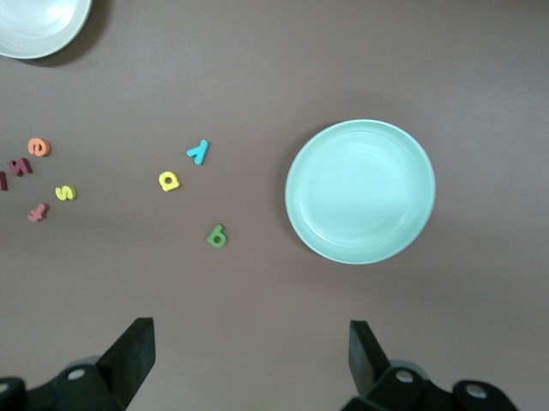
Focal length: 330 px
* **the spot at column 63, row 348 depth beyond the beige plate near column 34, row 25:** 112 mm
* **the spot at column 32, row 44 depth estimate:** 429 mm
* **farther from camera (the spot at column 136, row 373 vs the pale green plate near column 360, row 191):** the pale green plate near column 360, row 191
